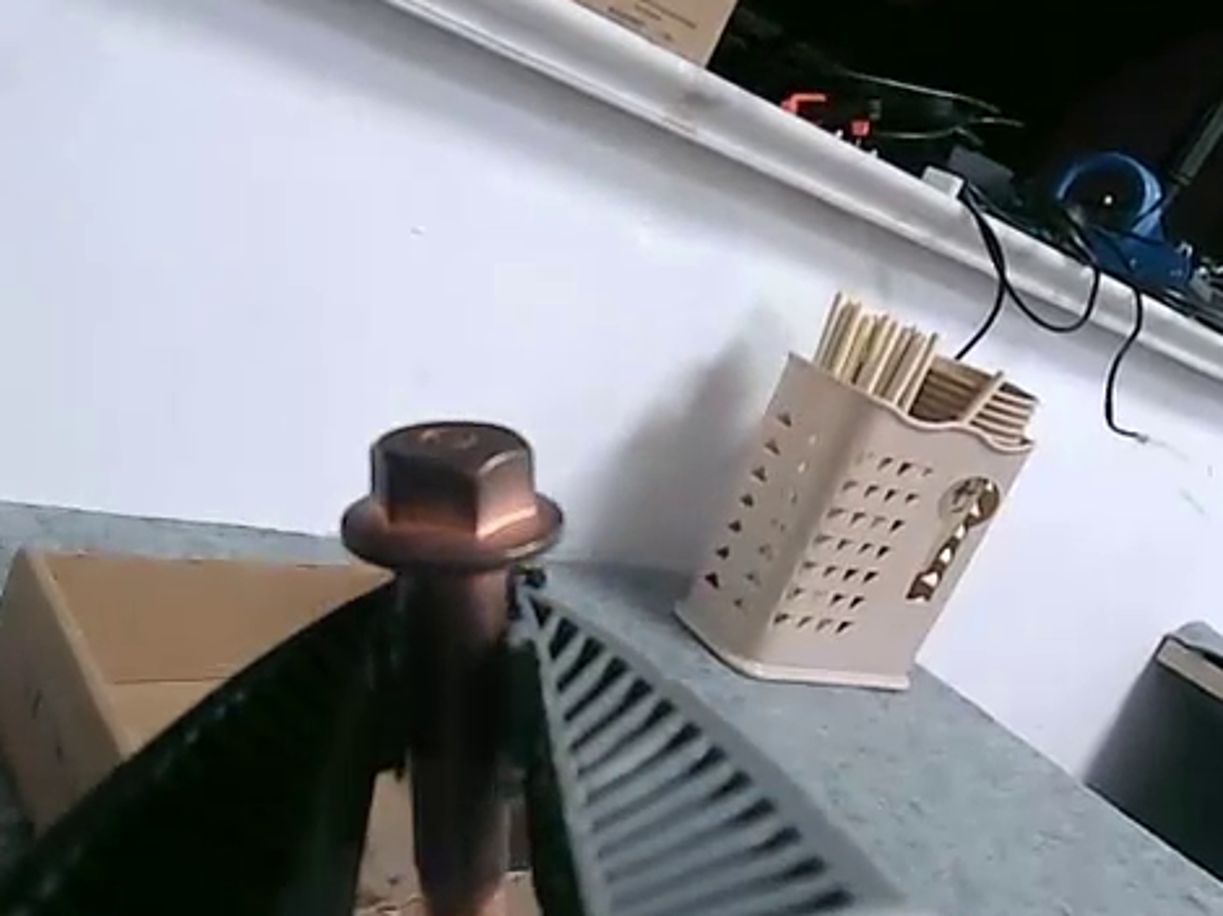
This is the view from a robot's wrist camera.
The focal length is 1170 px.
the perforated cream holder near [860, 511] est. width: 139 millimeters
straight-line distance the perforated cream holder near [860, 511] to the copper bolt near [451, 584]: 518 millimeters
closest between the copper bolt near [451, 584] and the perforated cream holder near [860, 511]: the copper bolt
